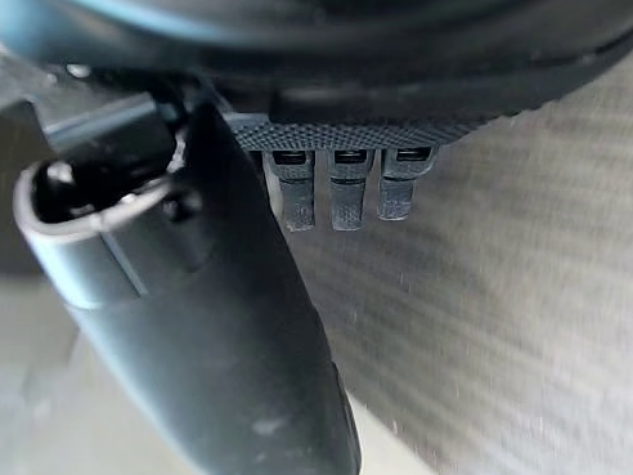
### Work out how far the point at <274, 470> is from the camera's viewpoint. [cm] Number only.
6.4

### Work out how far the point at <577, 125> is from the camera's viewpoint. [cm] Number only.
47.3

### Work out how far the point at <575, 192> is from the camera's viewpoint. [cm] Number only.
47.9

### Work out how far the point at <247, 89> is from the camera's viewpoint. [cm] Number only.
5.3

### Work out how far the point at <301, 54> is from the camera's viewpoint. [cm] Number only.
4.6

